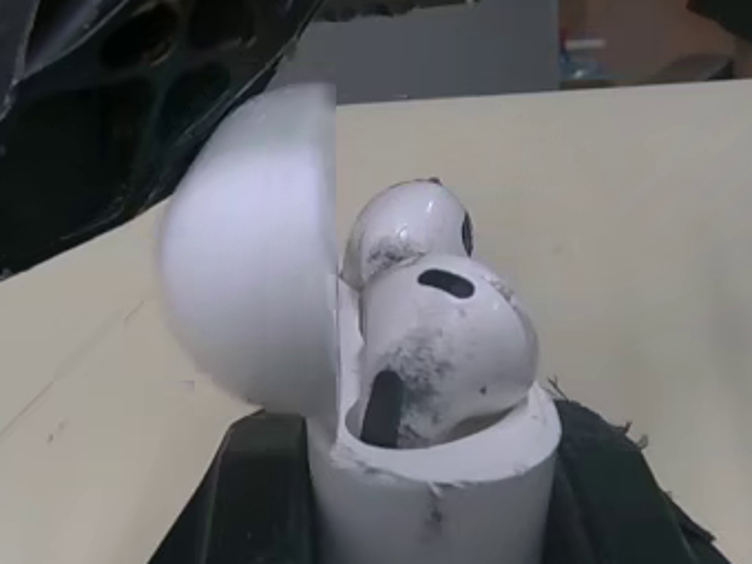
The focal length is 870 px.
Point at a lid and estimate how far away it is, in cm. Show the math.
Position in the image: (251, 222)
Endpoints: (248, 102), (248, 401)
Size in the image = 401 - 102 = 299 px
True size ≈ 2.5 cm
Distance = focal length × true size / size in the image = 870 × 2.5 / 299 = 7.3 cm
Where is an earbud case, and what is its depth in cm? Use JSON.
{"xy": [427, 531], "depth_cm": 6.5}
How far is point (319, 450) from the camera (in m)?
0.07
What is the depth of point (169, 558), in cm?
6.6
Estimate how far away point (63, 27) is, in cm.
7.2
